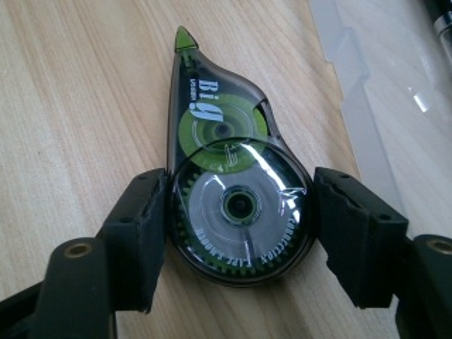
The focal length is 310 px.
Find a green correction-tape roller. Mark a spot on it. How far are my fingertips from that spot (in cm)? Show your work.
Where the fingertips would meet: pixel (238, 187), depth ≈ 11.2 cm
Green correction-tape roller: pixel (242, 230), depth ≈ 8.2 cm
Ahead = object depth − fingertip depth = 8.2 − 11.2 = -3.0 cm
Right of the fingertips ≈ -0.1 cm
Down from the fingertips ≈ 1.0 cm
Straight-line distance = √(ahead² + right² + down²) = √((-3.0)² + (-0.1)² + 1.0²) = 3.2 cm
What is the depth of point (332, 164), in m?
0.118
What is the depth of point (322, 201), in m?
0.085
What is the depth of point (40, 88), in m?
0.125
